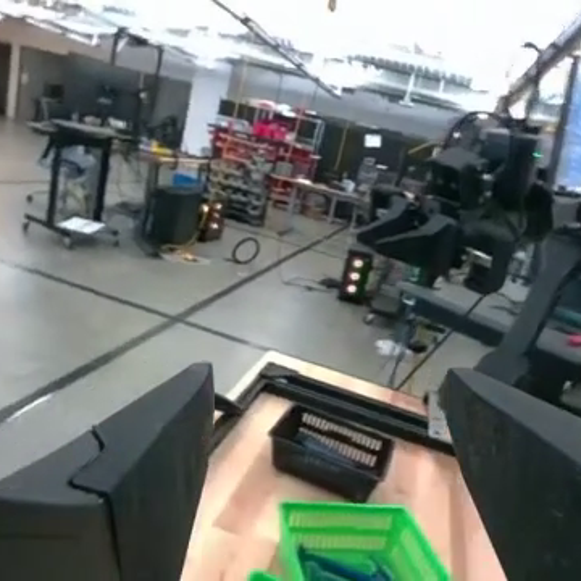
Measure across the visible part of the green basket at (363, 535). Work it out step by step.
Physical size ≈ 15.2 cm
Edges: (281, 541), (428, 541)
Size in the image = 428 - 281 = 147 px
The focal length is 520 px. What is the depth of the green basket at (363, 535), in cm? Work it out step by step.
Distance = focal length · physical size / size in the image = 520 · 15.2 / 147 = 53.8 cm
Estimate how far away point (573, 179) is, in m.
1.017
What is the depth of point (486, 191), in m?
0.547
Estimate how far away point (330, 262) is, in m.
5.060
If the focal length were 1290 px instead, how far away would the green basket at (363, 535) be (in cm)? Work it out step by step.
Distance = focal length · physical size / size in the image = 1290 · 15.2 / 147 = 133.4 cm
